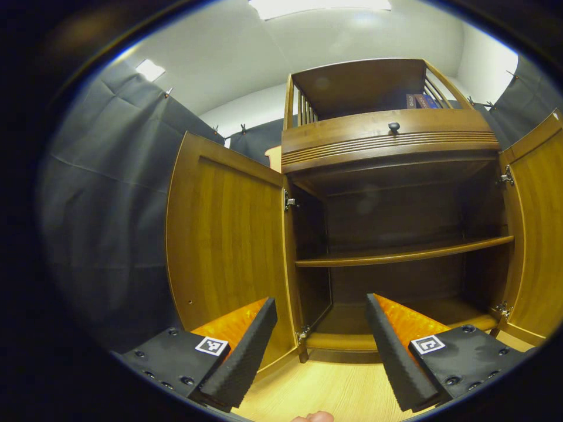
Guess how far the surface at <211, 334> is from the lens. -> 3.4 inches.
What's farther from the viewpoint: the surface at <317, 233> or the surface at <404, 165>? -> The surface at <317, 233>.
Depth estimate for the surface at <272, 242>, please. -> 14.6 inches.
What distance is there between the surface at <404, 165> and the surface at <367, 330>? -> 20.9 inches.
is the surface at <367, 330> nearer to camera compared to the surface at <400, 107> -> Yes.
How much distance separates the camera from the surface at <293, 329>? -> 14.4 inches.
